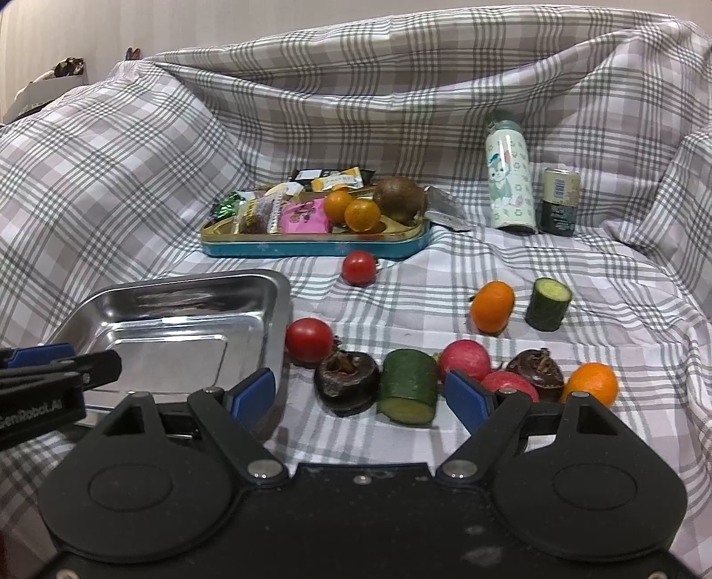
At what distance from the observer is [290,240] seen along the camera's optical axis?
1.222ft

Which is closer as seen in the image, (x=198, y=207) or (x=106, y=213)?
(x=106, y=213)

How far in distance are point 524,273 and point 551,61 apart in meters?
0.316

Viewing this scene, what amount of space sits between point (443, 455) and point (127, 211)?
0.465 m

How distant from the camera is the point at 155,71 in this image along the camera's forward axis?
1.493ft

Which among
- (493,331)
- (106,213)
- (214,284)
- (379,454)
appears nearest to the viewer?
(379,454)

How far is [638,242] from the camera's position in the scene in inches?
13.46

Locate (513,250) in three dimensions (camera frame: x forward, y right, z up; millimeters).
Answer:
(366, 177, 48)

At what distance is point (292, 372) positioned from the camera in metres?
0.234

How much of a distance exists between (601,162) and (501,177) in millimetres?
168

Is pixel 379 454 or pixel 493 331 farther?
pixel 493 331

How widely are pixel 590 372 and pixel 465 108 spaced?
39.8 centimetres

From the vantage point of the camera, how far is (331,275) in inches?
13.51

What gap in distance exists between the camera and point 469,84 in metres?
0.397

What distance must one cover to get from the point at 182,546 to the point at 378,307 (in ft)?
0.866

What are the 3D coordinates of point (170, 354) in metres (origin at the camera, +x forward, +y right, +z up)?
(0.253, -0.172, -0.056)

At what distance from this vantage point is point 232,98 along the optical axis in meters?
0.473

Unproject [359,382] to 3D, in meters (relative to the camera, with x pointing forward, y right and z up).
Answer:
(0.197, -0.003, -0.055)

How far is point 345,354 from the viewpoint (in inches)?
8.07

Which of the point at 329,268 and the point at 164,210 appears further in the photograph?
the point at 164,210

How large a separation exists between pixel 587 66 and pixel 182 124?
64.4 cm

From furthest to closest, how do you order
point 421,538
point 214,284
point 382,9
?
point 382,9 → point 214,284 → point 421,538

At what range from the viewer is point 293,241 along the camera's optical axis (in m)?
0.372
